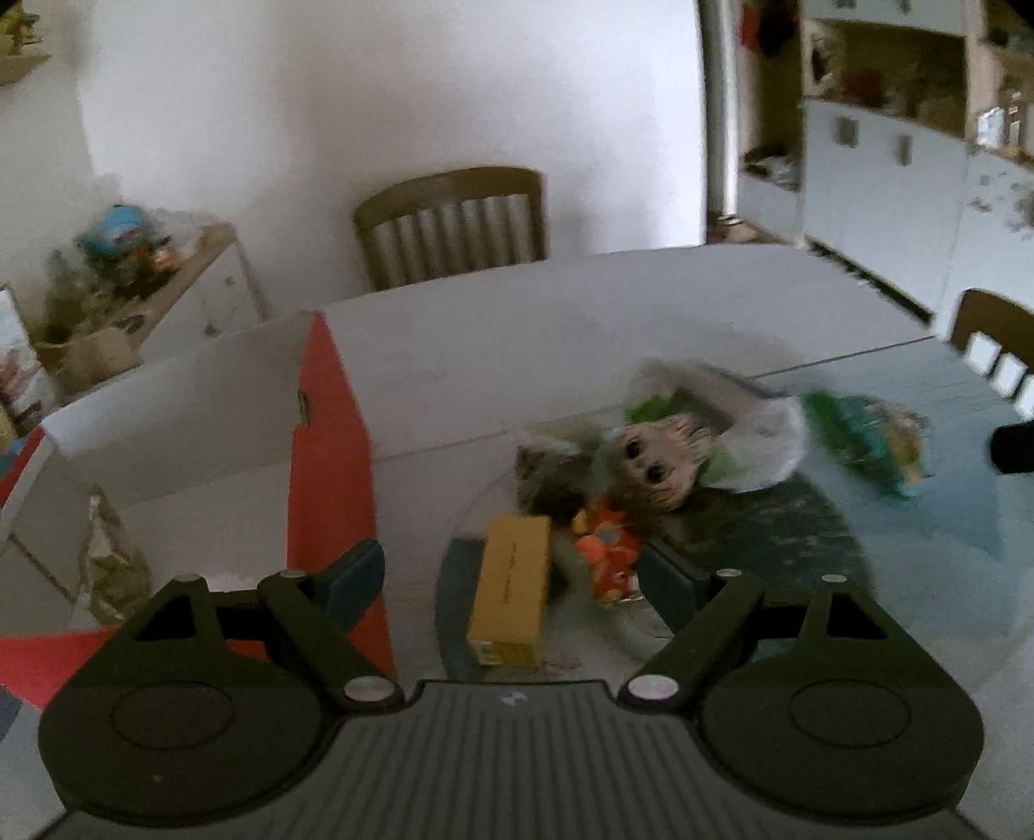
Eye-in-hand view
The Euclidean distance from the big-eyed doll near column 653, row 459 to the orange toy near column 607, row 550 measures 5.8 centimeters.
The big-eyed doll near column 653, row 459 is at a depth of 24.9 centimeters.
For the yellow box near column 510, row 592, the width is 3.2 centimeters.
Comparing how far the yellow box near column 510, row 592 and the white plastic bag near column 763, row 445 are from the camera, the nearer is the yellow box.
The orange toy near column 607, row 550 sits 22.0 centimeters from the camera.
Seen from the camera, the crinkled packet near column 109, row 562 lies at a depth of 21.4 centimeters.
